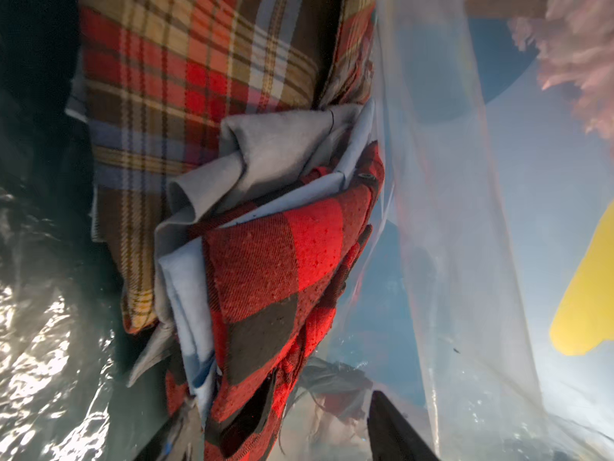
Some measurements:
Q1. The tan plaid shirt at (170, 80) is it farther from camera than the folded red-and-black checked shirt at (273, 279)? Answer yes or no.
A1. no

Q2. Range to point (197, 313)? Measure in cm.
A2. 10.5

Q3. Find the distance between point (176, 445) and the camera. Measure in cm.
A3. 6.8

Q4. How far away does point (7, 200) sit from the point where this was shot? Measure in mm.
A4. 80

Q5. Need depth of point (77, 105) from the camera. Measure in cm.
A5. 8.3

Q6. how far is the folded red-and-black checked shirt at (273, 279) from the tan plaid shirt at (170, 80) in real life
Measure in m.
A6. 0.079

